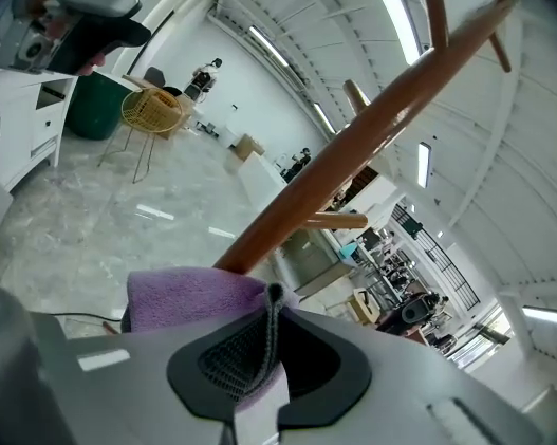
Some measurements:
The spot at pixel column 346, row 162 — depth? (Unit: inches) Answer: 4.3 inches
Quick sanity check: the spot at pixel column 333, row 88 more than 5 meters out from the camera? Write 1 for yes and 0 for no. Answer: 0
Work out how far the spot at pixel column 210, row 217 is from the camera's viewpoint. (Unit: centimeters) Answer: 164.4 centimeters
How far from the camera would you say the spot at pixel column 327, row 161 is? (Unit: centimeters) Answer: 11.3 centimeters
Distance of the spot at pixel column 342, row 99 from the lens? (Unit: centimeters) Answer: 300.4 centimeters
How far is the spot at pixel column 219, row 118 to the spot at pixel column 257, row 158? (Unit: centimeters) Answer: 222.9 centimeters
